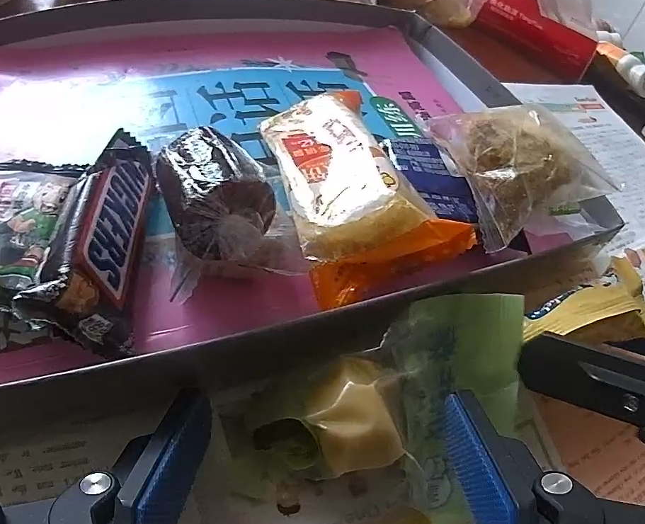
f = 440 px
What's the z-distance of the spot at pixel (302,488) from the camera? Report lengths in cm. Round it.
12 centimeters.
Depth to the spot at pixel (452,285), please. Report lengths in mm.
129 millimeters.
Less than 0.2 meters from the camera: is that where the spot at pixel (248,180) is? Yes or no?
Yes.
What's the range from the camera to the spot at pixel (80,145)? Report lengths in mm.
167 millimeters.
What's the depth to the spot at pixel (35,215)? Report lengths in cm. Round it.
12 centimeters.
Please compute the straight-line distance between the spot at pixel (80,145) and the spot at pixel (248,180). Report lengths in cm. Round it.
11 centimeters.
